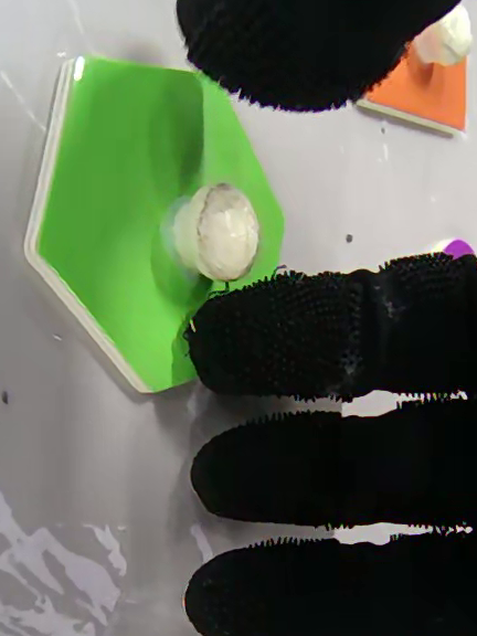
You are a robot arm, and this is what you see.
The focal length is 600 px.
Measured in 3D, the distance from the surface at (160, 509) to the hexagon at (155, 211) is 0.046 m.
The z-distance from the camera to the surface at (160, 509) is 0.096 m.
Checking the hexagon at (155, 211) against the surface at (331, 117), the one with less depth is the hexagon at (155, 211).
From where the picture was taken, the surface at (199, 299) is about 0.101 m away.
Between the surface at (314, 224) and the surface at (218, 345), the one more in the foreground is the surface at (218, 345).
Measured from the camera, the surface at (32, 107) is 0.086 m away.
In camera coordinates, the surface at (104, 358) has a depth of 0.090 m.
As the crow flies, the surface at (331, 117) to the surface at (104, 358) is 0.076 m.
